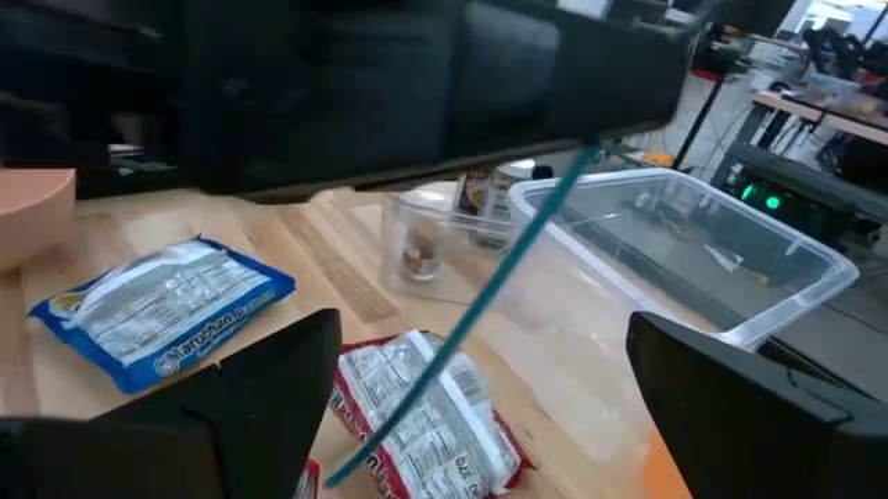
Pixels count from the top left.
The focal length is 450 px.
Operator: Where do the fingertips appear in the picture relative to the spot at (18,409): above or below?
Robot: Above
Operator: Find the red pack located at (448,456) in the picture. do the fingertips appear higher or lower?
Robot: Higher
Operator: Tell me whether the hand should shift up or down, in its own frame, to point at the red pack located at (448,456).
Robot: Down
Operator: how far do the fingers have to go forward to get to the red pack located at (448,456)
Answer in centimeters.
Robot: Around 10.8 cm
